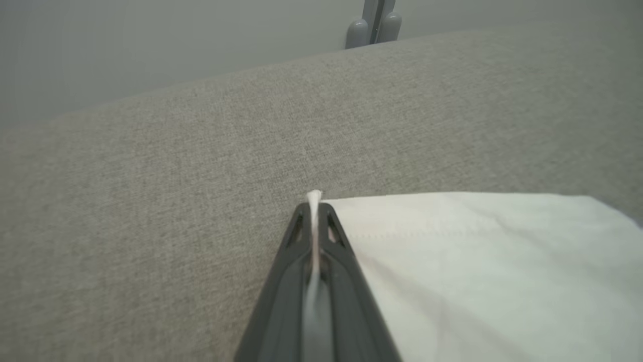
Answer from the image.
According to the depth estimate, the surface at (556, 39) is 204 millimeters from the camera.
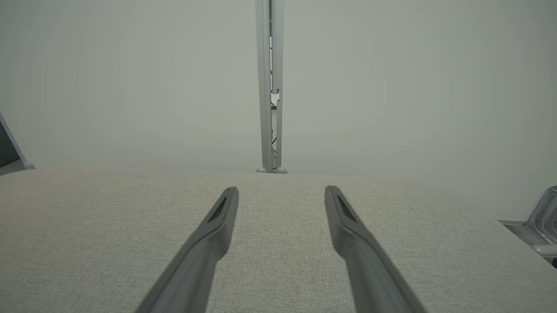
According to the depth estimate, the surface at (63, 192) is 378 millimeters from the camera.
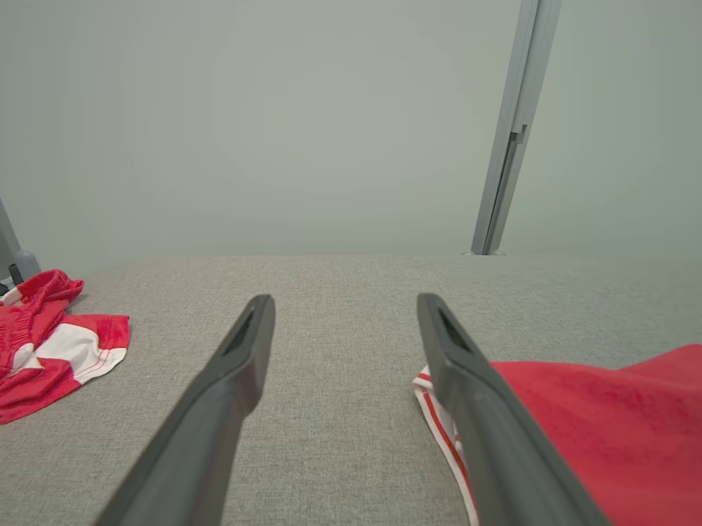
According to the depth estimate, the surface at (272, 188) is 719 millimeters from the camera.
